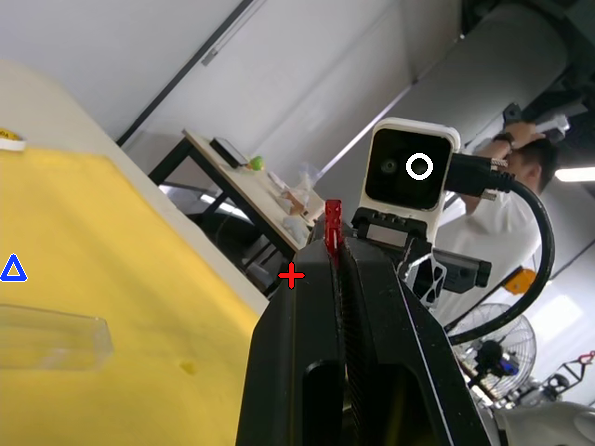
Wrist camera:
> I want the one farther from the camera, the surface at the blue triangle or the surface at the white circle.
the surface at the blue triangle
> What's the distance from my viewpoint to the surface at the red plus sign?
7.5 cm
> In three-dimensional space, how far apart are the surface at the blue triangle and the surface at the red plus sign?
30.6 cm
